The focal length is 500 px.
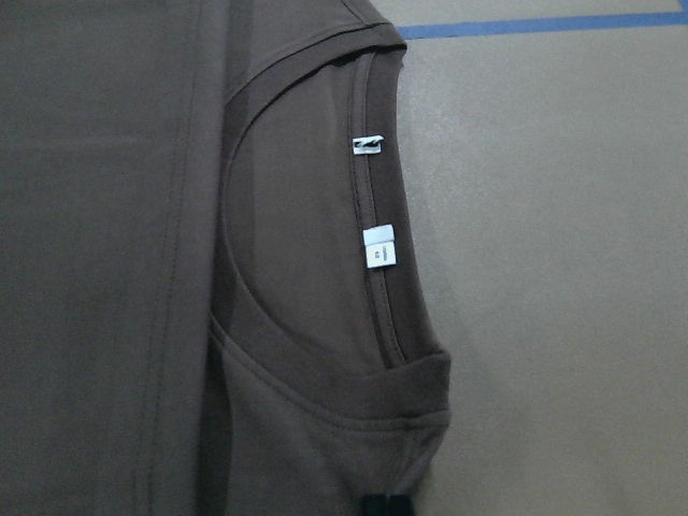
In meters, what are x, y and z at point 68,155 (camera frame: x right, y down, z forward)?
(-0.132, -0.048, 0.236)

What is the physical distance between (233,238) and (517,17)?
0.203 m

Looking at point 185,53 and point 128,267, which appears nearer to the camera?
point 128,267

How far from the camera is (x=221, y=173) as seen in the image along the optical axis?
23.3 centimetres

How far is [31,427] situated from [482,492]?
0.166m

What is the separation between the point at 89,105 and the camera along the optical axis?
9.81 inches

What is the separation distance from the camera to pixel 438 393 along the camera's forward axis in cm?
19.0

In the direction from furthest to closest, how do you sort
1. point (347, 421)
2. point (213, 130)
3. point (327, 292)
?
point (213, 130) → point (327, 292) → point (347, 421)

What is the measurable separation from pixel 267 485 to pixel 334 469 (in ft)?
0.080

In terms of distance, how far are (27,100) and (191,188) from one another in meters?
0.104

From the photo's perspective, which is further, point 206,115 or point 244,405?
point 206,115

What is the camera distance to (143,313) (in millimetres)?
203

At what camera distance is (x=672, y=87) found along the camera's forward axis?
0.259 metres

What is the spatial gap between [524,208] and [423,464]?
0.121 m

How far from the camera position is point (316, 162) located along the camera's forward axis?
9.28 inches

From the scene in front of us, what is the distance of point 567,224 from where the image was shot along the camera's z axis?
22.4 centimetres

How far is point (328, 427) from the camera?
7.25 inches

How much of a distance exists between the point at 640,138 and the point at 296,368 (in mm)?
200

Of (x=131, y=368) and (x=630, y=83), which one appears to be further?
(x=630, y=83)

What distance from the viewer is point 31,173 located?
9.11 inches

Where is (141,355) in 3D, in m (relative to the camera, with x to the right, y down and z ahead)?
(-0.080, 0.039, 0.195)

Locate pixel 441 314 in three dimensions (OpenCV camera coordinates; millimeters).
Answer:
(39, 24, 204)

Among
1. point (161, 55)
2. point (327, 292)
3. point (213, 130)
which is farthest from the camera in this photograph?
point (161, 55)
